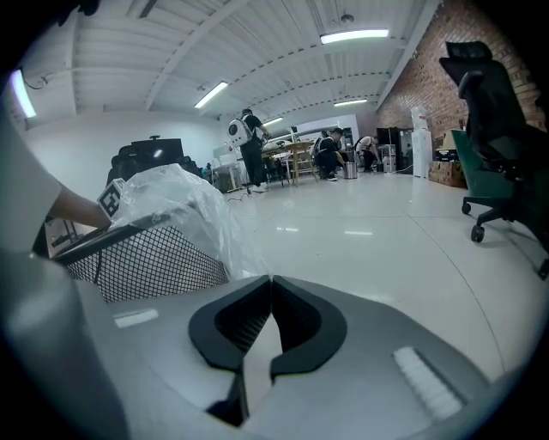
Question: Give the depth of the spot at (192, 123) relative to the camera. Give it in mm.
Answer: 3153 mm

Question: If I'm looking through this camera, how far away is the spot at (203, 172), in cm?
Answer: 347.6 cm

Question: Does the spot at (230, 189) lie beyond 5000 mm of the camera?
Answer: No

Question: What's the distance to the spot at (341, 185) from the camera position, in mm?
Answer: 1660 mm

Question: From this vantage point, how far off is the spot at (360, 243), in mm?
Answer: 415 mm

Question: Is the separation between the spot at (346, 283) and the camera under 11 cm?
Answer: No

